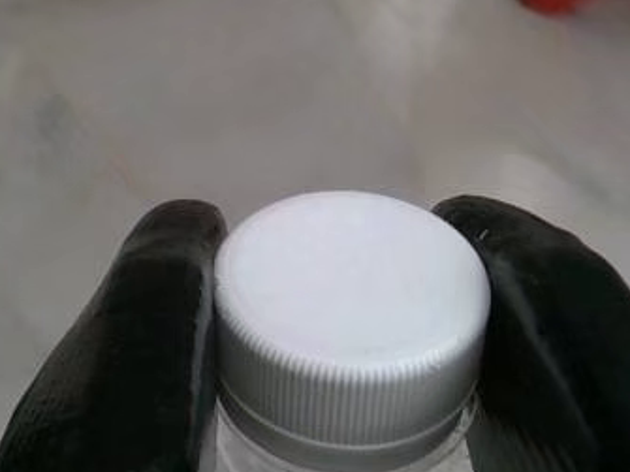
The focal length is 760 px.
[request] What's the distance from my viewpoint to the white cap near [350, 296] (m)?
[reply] Roughly 0.075 metres from the viewpoint.
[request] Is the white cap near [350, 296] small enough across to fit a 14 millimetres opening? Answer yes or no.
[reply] no
